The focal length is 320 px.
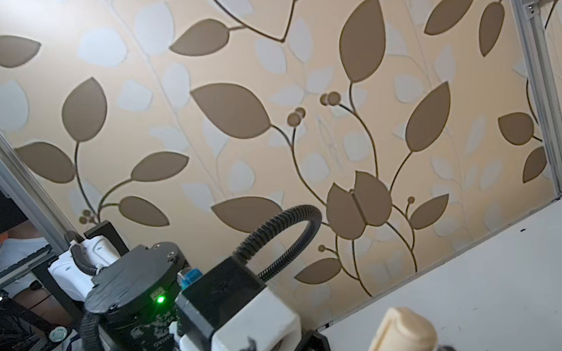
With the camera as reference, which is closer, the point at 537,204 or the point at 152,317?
the point at 152,317

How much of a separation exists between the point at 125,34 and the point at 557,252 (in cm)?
87.9

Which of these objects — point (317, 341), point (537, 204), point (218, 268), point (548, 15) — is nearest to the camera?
point (218, 268)

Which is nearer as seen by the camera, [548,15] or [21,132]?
[548,15]

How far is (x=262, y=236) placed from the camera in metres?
0.189

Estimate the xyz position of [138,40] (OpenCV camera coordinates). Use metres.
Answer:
(-0.248, -0.228, 0.652)

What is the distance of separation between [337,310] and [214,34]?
2.074 feet

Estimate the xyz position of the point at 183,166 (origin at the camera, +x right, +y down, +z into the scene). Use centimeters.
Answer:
(-18.7, -1.6, 70.6)

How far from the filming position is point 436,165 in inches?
26.66

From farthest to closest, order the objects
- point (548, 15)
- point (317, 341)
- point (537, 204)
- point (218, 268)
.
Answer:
point (537, 204) > point (548, 15) > point (317, 341) > point (218, 268)

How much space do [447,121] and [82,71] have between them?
2.365 feet

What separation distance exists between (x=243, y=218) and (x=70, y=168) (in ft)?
1.105

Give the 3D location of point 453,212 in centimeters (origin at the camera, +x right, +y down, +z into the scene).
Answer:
(41.5, 8.5, 70.2)

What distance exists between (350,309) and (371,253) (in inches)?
5.70

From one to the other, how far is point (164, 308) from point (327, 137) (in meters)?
0.517

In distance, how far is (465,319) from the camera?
509mm

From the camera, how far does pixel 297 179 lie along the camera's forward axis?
0.699 meters

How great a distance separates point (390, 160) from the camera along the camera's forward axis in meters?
0.679

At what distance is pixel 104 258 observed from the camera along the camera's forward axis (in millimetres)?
430

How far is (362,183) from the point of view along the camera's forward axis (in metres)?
0.695

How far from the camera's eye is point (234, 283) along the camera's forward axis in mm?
149

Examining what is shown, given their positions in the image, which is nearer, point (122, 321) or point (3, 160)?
point (122, 321)

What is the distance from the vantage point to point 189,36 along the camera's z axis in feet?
2.115
